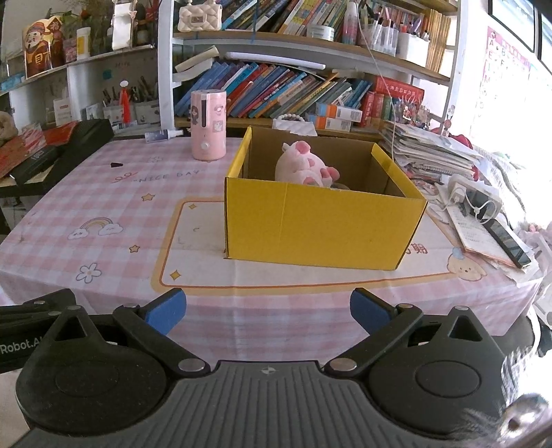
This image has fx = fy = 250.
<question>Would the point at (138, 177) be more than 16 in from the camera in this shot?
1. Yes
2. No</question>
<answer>1</answer>
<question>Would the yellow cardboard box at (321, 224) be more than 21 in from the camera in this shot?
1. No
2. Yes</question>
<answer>1</answer>
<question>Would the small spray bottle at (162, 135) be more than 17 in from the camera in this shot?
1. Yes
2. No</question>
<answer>1</answer>
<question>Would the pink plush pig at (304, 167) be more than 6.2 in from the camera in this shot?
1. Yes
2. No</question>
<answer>1</answer>
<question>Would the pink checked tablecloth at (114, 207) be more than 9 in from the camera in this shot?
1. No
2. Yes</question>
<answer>2</answer>
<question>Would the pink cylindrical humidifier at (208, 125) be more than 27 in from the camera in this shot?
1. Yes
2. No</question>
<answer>2</answer>
